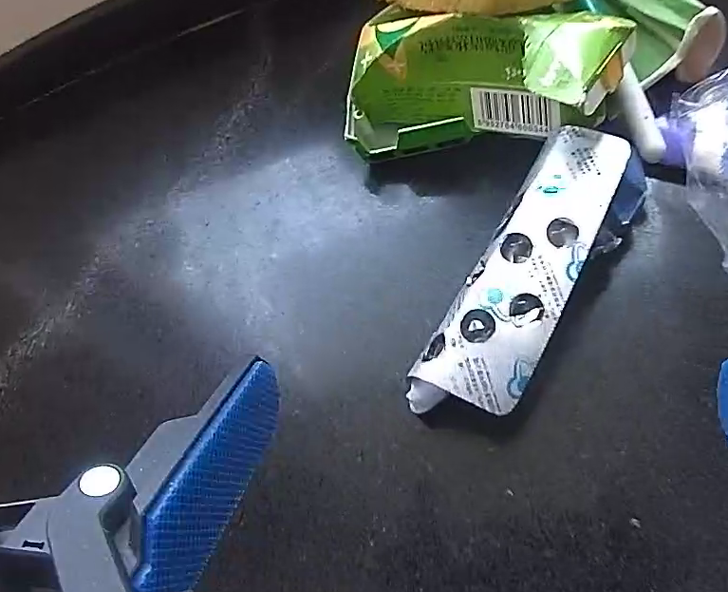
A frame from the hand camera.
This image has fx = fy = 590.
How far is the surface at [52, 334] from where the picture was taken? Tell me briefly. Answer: Somewhere near 10.7 in.
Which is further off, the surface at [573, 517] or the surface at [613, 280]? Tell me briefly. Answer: The surface at [613, 280] is the farther one.
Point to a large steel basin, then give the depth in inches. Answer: I can't spot any large steel basin.
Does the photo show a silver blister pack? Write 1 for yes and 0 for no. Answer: 1
